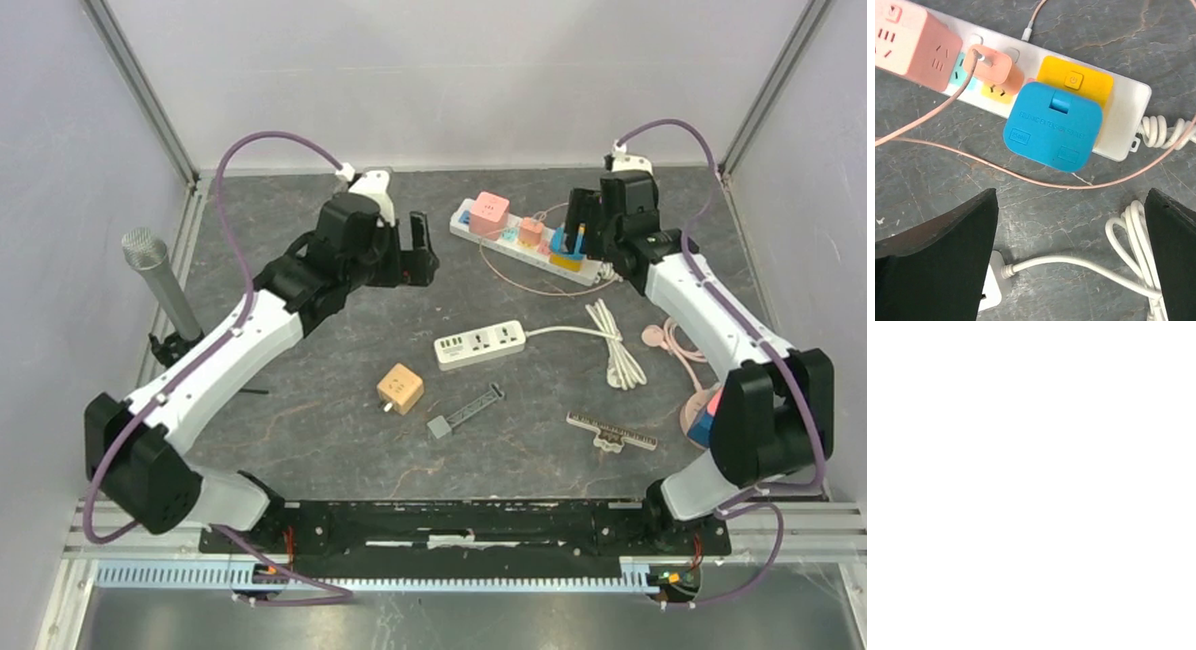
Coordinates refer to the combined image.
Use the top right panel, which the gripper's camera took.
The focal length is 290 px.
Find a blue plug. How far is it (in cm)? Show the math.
Pixel: (1053, 128)
Opposite edges: (1011, 111), (1094, 142)
Size in the image = sqrt((1094 - 1011)**2 + (142 - 111)**2) = 89 px
Real size ~ 6.5 cm
Distance from the camera = focal length * real size / size in the image = 290 * 6.5 / 89 = 21.2 cm
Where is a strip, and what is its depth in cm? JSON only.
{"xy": [1123, 110], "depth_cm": 27.8}
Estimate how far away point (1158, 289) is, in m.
0.269
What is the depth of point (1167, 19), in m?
0.305
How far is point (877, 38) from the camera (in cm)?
24.4
